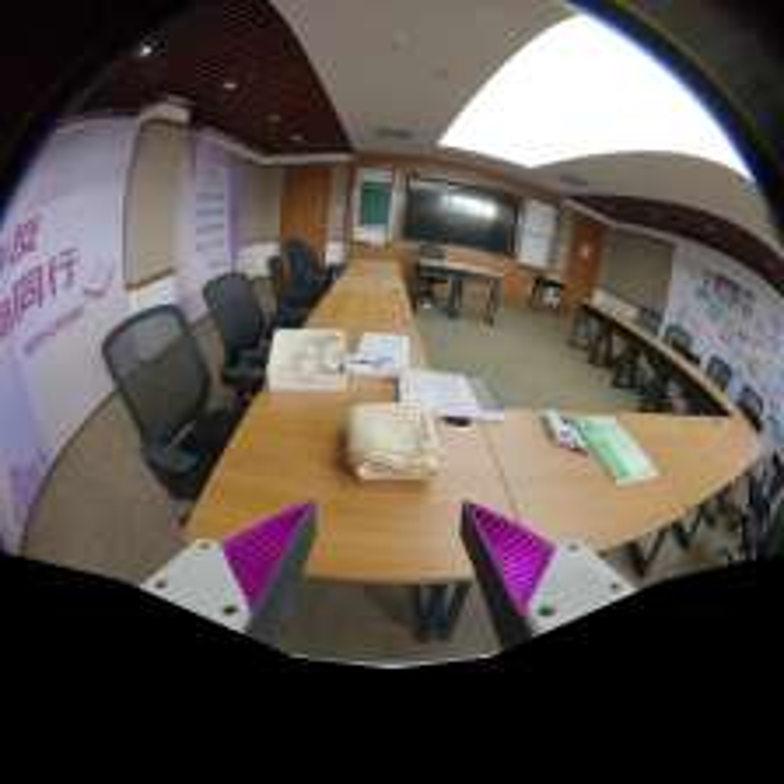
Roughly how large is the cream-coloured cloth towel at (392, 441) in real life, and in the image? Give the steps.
Actual size ~ 17.3 cm
Endpoints: (348, 441), (435, 441)
Size in pixels = 435 - 348 = 87 px
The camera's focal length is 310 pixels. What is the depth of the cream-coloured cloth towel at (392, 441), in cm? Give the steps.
Distance from the camera = focal length * actual size / size in pixels = 310 * 17.3 / 87 = 61.6 cm
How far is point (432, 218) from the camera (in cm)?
510.4
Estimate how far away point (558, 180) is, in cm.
374.9
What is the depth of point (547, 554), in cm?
8.9
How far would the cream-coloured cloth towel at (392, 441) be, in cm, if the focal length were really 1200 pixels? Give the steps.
Distance from the camera = focal length * actual size / size in pixels = 1200 * 17.3 / 87 = 238.6 cm
